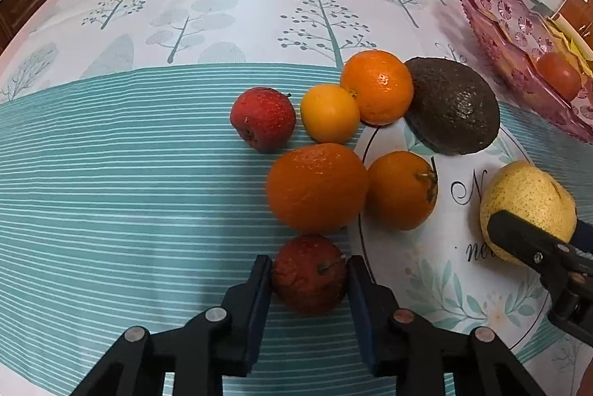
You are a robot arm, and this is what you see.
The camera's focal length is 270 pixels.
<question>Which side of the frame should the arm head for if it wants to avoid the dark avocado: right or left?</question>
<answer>Left.</answer>
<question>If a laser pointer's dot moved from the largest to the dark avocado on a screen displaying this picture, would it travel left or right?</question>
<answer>Right.</answer>
